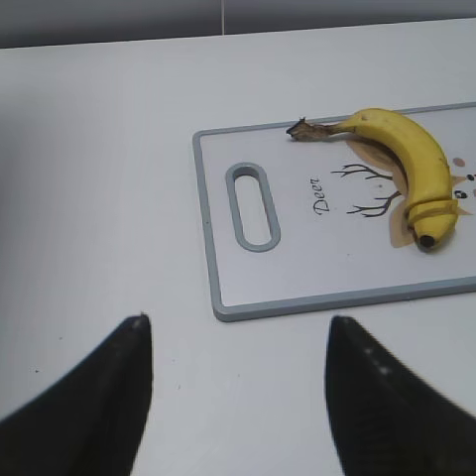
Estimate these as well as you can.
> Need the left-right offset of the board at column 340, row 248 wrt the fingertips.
9.1 cm right
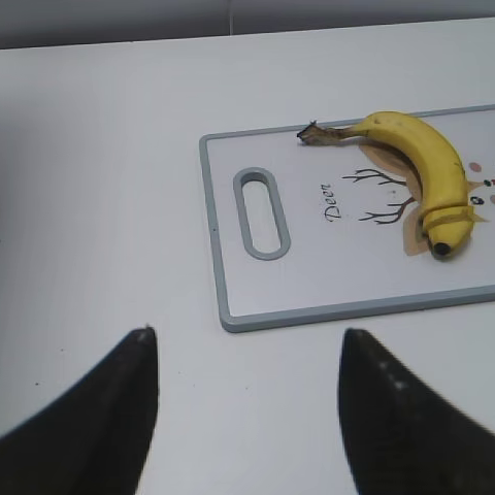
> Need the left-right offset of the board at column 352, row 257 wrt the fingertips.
8.9 cm right
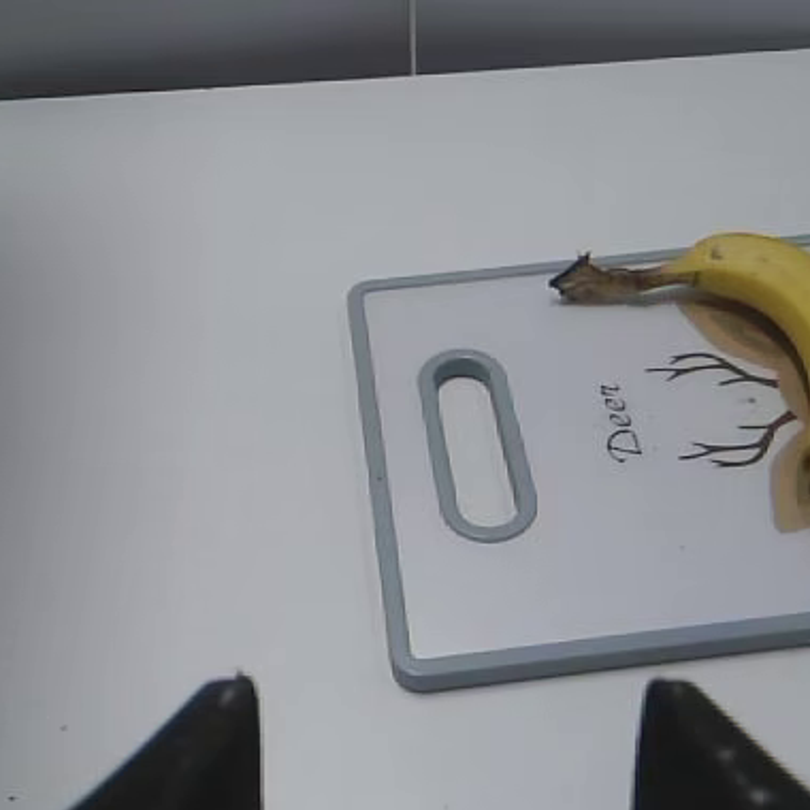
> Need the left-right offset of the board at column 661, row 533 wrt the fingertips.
8.9 cm right
